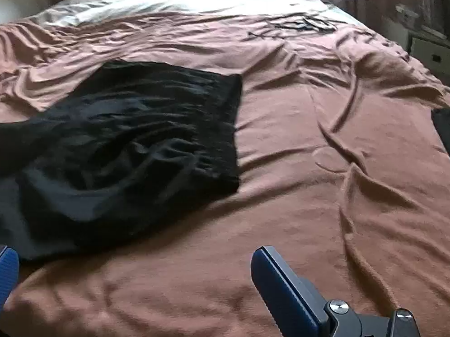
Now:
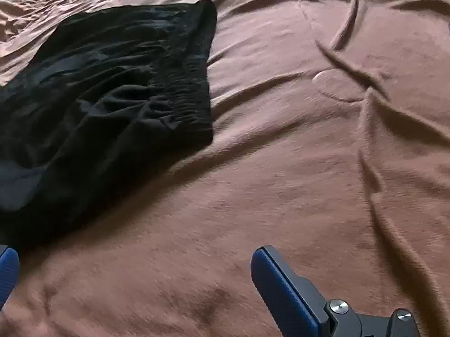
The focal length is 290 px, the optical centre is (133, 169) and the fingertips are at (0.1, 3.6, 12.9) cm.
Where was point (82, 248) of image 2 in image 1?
[140, 255]
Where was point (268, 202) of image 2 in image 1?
[276, 234]
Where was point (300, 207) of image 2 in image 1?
[297, 239]
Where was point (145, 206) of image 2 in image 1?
[190, 230]
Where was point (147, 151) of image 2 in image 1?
[195, 191]
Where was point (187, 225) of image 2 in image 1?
[222, 245]
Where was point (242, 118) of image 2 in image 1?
[260, 177]
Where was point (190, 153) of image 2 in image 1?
[223, 197]
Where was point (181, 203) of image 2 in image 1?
[217, 230]
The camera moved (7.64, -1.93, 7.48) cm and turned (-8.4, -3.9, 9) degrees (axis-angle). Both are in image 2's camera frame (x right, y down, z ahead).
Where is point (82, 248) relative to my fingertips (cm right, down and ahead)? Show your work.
In image 1: (140, 255)
Lens distortion: small
Corrected for the turn = (140, 255) rotated by (8.4, 3.9, -9) degrees = (169, 207)
Parallax in x = 169 - 82 = 87 px
Pixels from centre = 169 - 133 = 36 px
Depth = (focal length * move right - pixels from centre * move ahead) / parallax = (290 * 7.64 - 36 * 7.48) / 87 = (2215.6 - 269.28) / 87 = 1946.32 / 87 = 22.4 cm
Right of the camera ≈ -4.1 cm
Down from the camera ≈ 6.3 cm
From the fingertips = (right, down, depth) - fingertips = (-4.1, 6.3, 22.4) - (0.1, 3.6, 12.9) = (-4.2, 2.7, 9.5) cm
If I closed now, would that point be between the fingertips? no
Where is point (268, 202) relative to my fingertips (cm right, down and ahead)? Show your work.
In image 1: (276, 234)
Lens distortion: too large to triangulate
Depth by eye ≈ 18.4 cm
Right of the camera ≈ 9.3 cm
Down from the camera ≈ 2.3 cm
From the fingertips = (right, down, depth) - fingertips = (9.3, 2.3, 18.4) - (0.1, 3.6, 12.9) = (9.2, -1.3, 5.5) cm
If I closed now, would that point be between the fingertips? no
